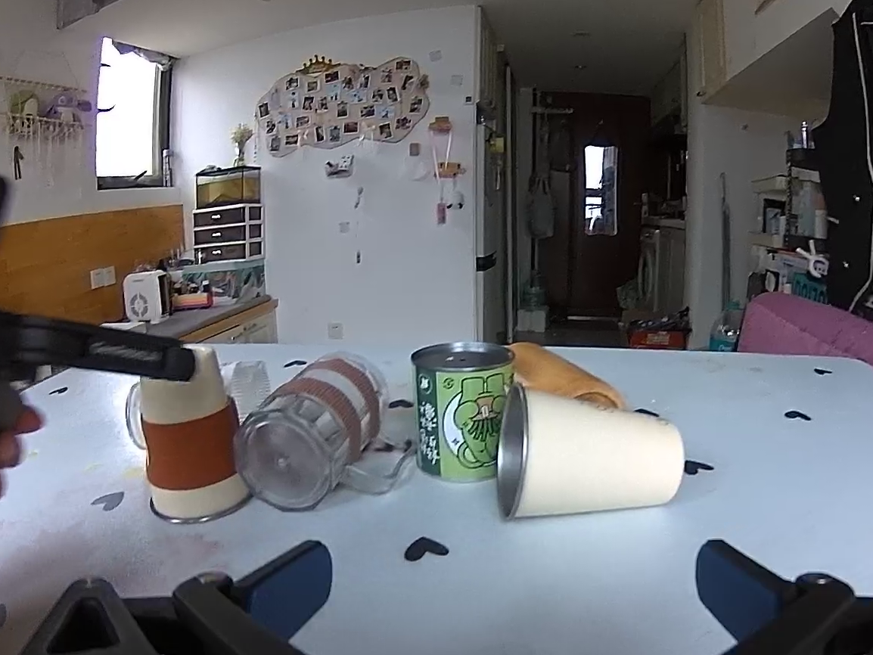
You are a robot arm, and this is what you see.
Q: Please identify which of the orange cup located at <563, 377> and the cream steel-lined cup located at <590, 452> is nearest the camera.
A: The cream steel-lined cup.
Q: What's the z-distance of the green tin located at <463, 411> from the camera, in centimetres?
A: Approximately 37cm.
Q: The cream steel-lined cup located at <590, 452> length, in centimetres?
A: Approximately 12cm.
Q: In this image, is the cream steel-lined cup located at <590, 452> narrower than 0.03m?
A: No.
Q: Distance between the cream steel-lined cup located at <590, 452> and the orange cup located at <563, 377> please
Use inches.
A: Approximately 4in.
